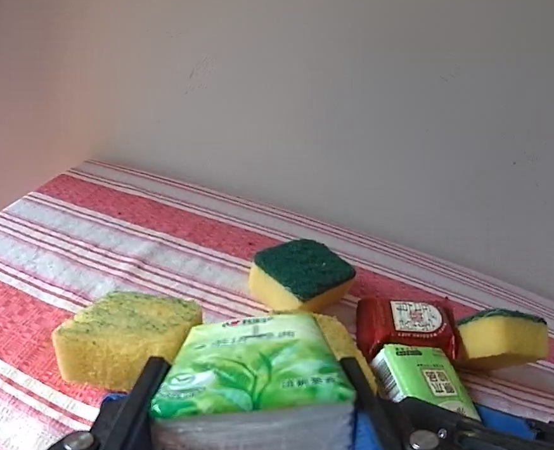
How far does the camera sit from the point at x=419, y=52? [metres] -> 0.349
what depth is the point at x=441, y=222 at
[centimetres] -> 41.7
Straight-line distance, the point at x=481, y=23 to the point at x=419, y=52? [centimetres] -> 8.1
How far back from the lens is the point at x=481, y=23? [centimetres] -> 32.4
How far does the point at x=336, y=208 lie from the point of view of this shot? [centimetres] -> 42.6
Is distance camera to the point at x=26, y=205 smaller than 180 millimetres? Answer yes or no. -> No.
